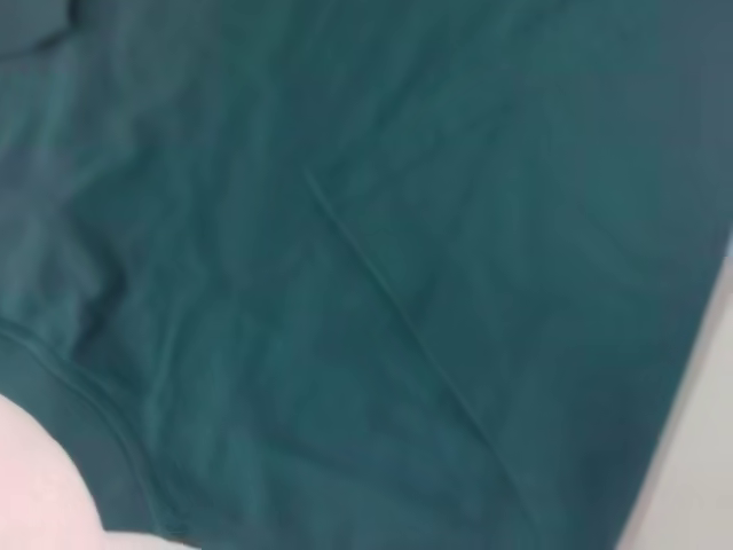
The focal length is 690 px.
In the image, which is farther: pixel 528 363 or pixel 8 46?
pixel 8 46

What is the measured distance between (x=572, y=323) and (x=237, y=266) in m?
0.136

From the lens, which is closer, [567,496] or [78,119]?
[567,496]

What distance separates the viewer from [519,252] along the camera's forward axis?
0.265 meters

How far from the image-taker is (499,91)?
0.285m

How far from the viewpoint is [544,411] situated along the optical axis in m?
0.246

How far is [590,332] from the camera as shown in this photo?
0.822 ft

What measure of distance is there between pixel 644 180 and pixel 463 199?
0.221ft

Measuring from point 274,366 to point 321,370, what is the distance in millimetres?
20

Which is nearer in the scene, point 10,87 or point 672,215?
point 672,215

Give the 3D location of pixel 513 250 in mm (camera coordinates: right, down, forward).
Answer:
(54, -10, 265)

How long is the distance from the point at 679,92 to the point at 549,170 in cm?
5.7

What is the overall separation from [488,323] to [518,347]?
0.014 metres

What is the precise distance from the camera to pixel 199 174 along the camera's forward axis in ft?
1.011

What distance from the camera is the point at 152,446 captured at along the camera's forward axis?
274 millimetres

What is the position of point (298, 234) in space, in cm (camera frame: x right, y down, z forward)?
(-3.1, -1.8, 28.9)

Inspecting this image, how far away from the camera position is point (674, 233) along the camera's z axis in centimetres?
25.4

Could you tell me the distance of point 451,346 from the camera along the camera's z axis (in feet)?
0.852

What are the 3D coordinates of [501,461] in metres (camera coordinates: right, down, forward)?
(0.045, 0.065, 0.246)

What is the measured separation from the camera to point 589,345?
0.249 metres

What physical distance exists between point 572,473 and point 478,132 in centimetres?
13.6
